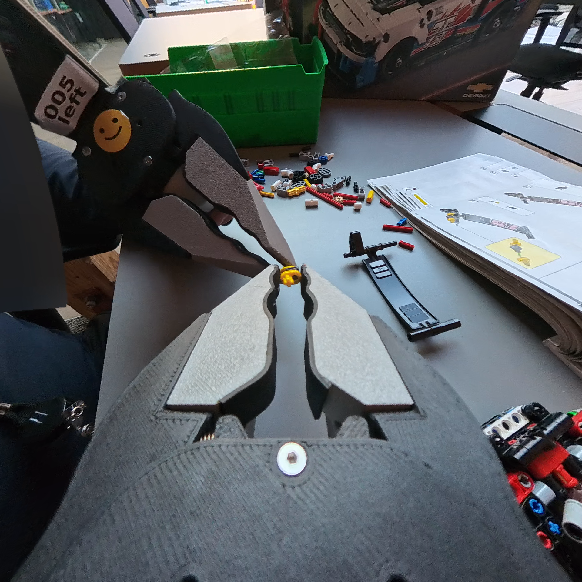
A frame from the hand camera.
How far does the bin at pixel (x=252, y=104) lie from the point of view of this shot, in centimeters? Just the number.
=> 36.1
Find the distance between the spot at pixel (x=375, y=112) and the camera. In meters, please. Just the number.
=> 0.486
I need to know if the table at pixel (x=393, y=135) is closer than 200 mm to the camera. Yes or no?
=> no
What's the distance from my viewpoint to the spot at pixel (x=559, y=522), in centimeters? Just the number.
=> 10.9
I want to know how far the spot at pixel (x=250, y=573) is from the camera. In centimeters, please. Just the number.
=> 3.7
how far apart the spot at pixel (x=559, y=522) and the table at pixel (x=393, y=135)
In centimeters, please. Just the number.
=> 48.3
